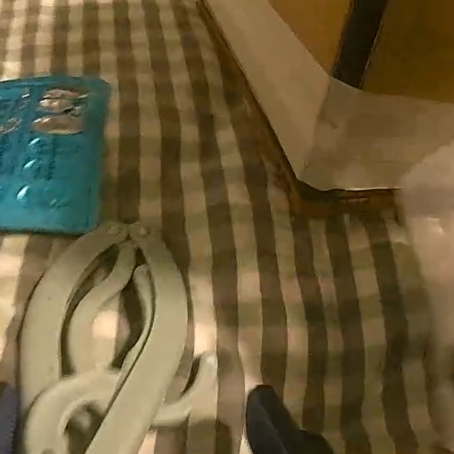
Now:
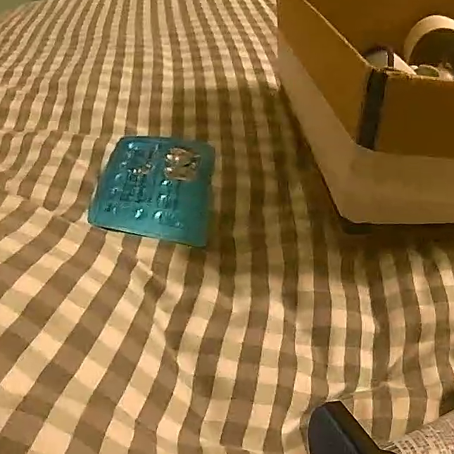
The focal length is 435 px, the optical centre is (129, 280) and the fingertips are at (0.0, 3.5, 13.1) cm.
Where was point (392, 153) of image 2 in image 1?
[381, 93]
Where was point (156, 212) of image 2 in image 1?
[20, 188]
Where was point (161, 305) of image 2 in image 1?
[32, 348]
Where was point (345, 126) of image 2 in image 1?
[309, 47]
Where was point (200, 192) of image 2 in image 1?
[87, 149]
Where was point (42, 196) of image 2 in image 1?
out of view
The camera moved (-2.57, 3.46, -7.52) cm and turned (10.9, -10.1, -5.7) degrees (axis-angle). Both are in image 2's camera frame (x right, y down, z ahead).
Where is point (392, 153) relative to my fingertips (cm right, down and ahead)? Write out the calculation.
In image 1: (381, 93)
Lens distortion: too large to triangulate
Estimated depth ≈ 17.0 cm
Right of the camera ≈ 12.3 cm
Down from the camera ≈ -5.9 cm
Offset = (right, down, depth) − fingertips = (12.3, -5.9, 17.0) − (0.0, 3.5, 13.1) = (12.3, -9.4, 3.9) cm
Between the fingers? no
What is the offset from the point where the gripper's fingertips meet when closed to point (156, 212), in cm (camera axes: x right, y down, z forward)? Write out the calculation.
In image 1: (20, 188)
Lens distortion: small
With the camera's turn undone = (20, 188) rotated by (-10.9, 10.1, 5.7) degrees = (106, 267)
Disparity in y = 267 − 212 = 55 px
Pixels from centre = 267 − 280 = -13 px
Depth = (focal length × move down − pixels from centre × move ahead) / disparity = (435 × 3.46 − (-13) × (-7.52)) / 55 = (1505.1 − 97.76) / 55 = 1407.34 / 55 = 25.6 cm
Right of the camera = (x − centre x) × depth / focal length = (156 − 129) × 25.6 / 435 = 1.6 cm
Down from the camera = (y − centre y) × depth / focal length = (212 − 280) × 25.6 / 435 = -4.0 cm
Offset = (right, down, depth) − fingertips = (1.6, -4.0, 25.6) − (0.0, 3.5, 13.1) = (1.6, -7.5, 12.5) cm
Between the fingers? no
